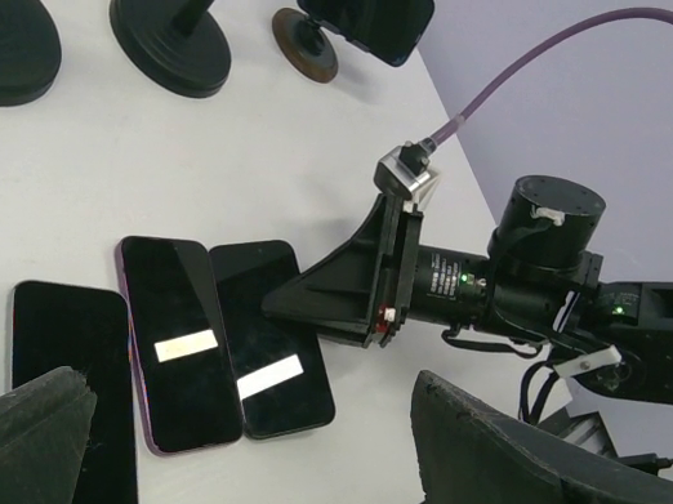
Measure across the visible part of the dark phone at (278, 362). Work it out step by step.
Physical size: about 14.9 cm
Endpoints: (254, 243), (292, 431)
Size in pixels = sqrt((292 - 254)^2 + (431 - 243)^2) = 192 px
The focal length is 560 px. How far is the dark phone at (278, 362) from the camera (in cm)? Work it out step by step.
Distance = focal length * physical size / size in pixels = 560 * 14.9 / 192 = 43.5 cm
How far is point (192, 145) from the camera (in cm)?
45.7
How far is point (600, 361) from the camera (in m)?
0.358
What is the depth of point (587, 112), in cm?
71.1
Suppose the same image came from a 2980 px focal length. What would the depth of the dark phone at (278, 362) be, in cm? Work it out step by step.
Distance = focal length * physical size / size in pixels = 2980 * 14.9 / 192 = 231.3 cm
